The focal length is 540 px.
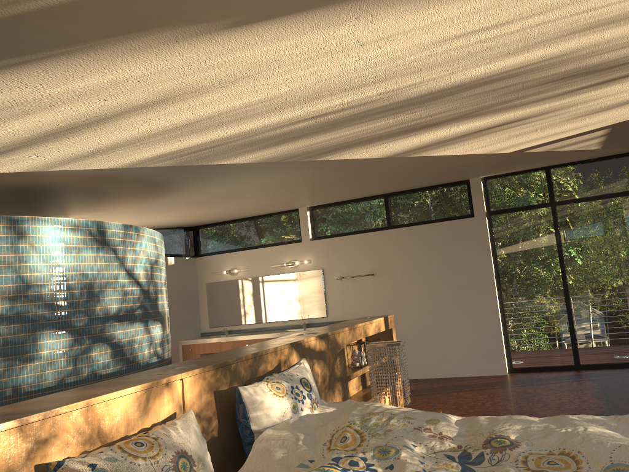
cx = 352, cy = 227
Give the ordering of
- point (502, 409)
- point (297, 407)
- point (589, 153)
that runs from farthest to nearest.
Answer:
point (589, 153) > point (502, 409) > point (297, 407)

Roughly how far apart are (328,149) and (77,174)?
4.51 feet

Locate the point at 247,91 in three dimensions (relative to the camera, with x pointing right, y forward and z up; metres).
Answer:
(-0.44, 2.28, 0.57)

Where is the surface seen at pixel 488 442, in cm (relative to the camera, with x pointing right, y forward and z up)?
(51, 202, -80)

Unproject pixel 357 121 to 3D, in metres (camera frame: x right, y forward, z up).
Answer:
(0.03, 2.95, 0.58)

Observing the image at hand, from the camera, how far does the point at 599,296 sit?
643cm

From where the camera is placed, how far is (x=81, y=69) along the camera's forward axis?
1.81 meters

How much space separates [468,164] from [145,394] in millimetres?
3837

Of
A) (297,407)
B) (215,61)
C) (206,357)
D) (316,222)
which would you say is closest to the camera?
(215,61)

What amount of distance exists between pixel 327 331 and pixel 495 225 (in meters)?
3.96

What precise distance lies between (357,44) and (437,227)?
5.12 m

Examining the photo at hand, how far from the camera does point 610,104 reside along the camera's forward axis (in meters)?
3.92

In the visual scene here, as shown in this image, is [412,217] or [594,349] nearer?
[594,349]

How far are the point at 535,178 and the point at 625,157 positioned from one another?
1.03 meters

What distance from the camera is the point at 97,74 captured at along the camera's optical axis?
1860 millimetres

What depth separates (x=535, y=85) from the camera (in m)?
3.11

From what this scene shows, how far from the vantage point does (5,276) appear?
245 centimetres

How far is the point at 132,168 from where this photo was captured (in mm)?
2800

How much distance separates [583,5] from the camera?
2.29 metres

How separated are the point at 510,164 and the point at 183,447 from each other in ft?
15.5

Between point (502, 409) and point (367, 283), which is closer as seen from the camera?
point (502, 409)

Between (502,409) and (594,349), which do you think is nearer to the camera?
(502,409)

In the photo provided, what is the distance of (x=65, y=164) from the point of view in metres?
2.52
